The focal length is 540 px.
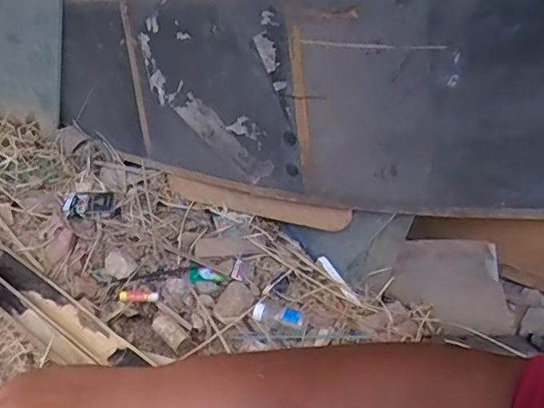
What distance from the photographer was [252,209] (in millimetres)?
1115

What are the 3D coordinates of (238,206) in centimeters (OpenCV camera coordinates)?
(-7.1, 0.6, 113.3)

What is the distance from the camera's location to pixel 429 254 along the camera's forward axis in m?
0.987

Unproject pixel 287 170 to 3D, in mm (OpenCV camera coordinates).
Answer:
(28, -62, 994)

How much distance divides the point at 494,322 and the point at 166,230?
2.143 feet

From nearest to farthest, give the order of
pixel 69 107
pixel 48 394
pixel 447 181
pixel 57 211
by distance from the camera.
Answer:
pixel 48 394, pixel 447 181, pixel 57 211, pixel 69 107

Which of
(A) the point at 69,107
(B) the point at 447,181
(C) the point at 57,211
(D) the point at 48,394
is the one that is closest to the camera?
(D) the point at 48,394

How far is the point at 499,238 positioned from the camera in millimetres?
977

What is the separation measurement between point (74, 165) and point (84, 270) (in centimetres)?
32.2

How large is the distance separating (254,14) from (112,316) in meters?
0.604

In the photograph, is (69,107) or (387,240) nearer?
(387,240)

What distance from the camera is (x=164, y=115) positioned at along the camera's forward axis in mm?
1146

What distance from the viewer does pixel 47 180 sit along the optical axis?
1266 millimetres

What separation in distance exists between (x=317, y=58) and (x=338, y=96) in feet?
0.228

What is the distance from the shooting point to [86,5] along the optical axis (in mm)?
1191

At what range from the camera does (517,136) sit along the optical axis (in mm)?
877

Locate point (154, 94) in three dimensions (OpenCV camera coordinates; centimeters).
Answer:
(-24.7, -23.2, 113.9)

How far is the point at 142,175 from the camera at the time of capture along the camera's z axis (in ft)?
4.107

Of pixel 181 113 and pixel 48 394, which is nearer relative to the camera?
pixel 48 394

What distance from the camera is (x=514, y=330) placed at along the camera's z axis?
3.302 ft

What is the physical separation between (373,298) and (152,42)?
659mm

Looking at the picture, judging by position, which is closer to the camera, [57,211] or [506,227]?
[506,227]

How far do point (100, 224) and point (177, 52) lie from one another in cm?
39.7
